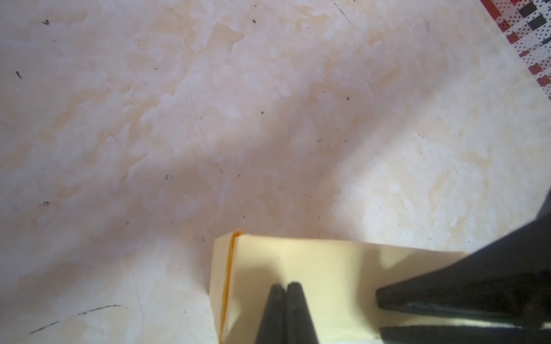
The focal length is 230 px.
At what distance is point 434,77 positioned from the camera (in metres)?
0.333

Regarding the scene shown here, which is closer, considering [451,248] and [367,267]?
[367,267]

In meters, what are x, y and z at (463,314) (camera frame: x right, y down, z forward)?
(0.074, 0.053, 0.090)

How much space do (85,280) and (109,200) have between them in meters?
0.052

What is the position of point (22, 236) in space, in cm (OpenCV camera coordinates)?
(-16.6, 3.9, 16.3)

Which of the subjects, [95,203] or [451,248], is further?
[451,248]

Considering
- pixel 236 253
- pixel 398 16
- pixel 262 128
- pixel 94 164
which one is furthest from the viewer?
pixel 398 16

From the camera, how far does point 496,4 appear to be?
1.510 feet

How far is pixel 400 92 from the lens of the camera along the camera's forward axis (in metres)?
0.303

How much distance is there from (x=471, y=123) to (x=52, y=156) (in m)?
0.486

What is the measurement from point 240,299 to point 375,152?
22.6 cm

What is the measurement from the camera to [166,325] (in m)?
0.175

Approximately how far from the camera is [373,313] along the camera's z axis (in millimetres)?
111

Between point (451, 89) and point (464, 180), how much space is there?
134 millimetres

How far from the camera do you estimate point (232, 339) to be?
94mm

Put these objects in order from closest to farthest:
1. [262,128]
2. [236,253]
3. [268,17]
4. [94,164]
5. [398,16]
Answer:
[236,253]
[94,164]
[262,128]
[268,17]
[398,16]

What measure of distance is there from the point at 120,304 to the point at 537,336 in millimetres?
216

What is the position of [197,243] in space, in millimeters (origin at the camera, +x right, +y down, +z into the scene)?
(-62, 54, 192)

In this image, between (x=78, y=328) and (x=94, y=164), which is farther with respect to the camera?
(x=94, y=164)

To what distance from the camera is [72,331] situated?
0.525ft

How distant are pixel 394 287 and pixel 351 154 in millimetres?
170

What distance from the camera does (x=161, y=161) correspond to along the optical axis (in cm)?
19.8

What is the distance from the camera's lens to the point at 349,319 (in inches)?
4.22
